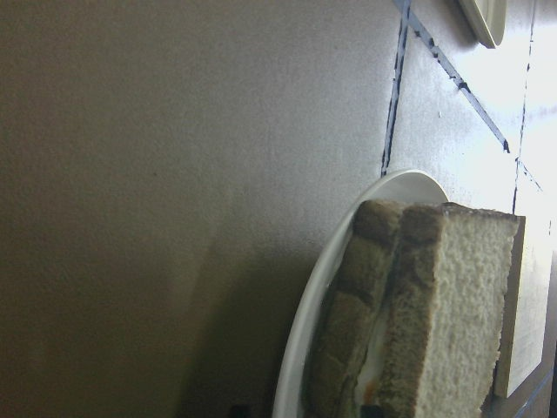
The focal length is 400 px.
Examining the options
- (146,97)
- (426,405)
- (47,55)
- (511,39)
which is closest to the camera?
(47,55)

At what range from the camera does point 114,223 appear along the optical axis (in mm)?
119

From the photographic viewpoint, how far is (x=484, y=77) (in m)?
0.401

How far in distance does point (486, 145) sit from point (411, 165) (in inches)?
7.77

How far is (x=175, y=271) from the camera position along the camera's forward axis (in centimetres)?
13.7

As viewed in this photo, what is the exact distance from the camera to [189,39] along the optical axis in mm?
134

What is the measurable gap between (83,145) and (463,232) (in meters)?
0.139

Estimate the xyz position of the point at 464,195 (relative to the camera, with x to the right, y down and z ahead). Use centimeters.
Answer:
(17.3, -1.5, 37.8)

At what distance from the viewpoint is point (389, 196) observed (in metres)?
0.185

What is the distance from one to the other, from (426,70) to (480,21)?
97 millimetres

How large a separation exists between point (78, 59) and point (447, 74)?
0.292 metres

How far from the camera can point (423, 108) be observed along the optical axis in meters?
0.288

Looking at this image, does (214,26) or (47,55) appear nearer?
(47,55)

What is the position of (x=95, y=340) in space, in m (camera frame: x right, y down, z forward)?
(-0.053, 0.037, 0.117)

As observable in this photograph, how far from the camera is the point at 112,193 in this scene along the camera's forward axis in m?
0.118

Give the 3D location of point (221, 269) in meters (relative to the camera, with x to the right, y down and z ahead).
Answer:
(-0.022, 0.022, 0.153)

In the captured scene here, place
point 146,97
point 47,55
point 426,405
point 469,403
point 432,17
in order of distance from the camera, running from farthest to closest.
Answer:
point 432,17
point 469,403
point 426,405
point 146,97
point 47,55

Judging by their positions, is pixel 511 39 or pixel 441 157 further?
pixel 511 39

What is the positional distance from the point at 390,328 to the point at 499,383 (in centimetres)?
50.0

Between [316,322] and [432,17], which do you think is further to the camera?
[432,17]

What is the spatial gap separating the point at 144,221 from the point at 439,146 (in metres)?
0.260

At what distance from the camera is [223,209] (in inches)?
5.95

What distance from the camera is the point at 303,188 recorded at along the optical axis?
188 mm
